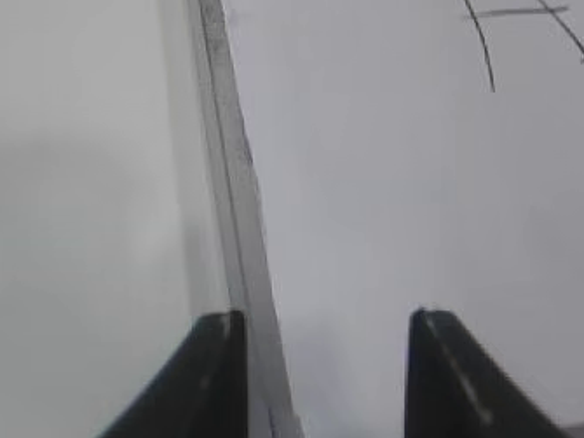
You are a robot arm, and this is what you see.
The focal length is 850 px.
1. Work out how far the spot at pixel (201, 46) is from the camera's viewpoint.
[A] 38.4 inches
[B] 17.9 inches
[B]
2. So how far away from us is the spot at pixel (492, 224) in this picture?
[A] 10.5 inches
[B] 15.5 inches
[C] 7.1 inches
[B]
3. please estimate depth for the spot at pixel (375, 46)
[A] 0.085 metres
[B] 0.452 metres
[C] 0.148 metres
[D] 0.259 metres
[B]
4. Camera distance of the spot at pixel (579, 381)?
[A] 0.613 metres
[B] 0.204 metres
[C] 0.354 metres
[C]
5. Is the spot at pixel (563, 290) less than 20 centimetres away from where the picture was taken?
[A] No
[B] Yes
[A]
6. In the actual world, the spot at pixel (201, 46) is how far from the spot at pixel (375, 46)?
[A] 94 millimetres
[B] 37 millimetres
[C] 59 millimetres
[A]
